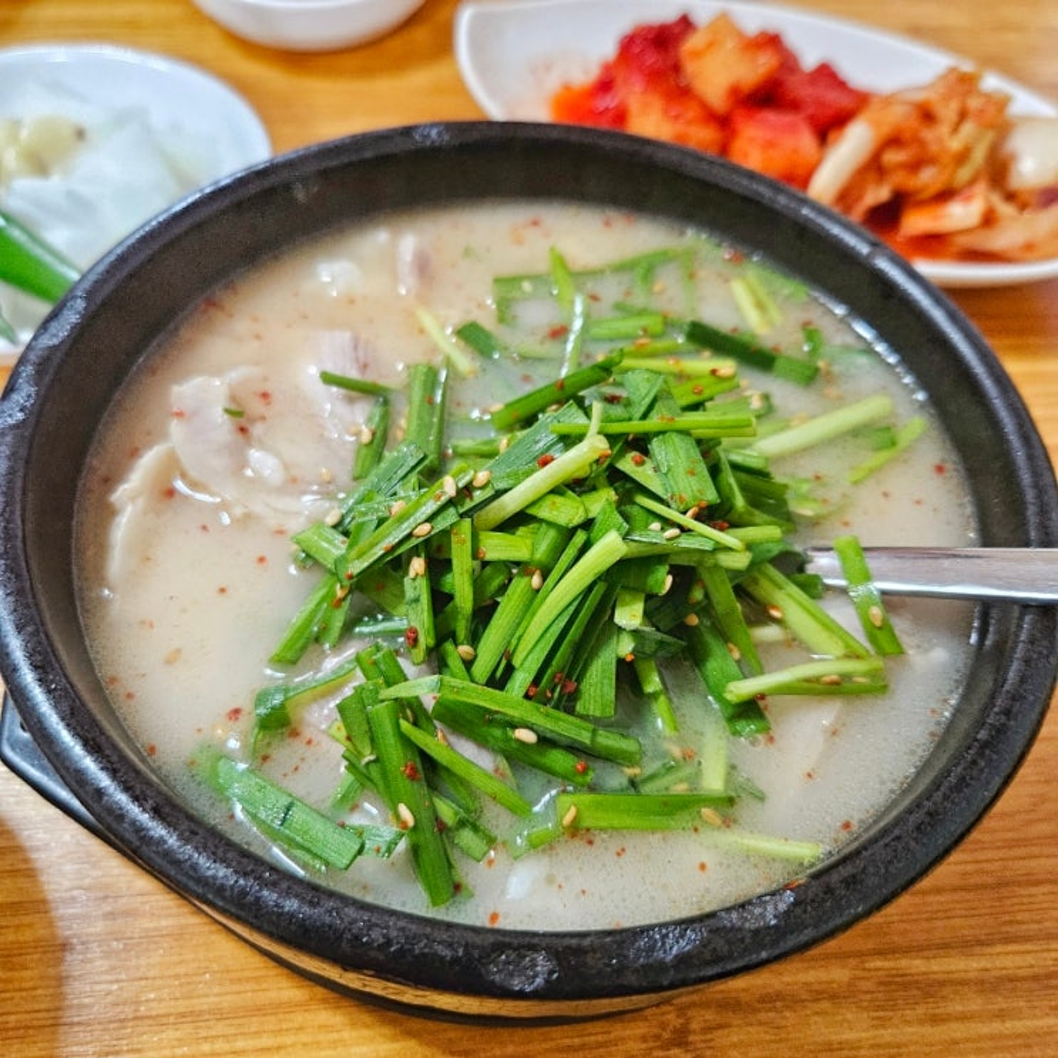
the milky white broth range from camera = 25.2 cm
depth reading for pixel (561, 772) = 21.4 cm
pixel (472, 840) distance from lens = 21.1 cm
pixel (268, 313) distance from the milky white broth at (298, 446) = 3.2 cm
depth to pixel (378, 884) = 21.0 cm
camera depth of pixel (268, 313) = 27.0 cm
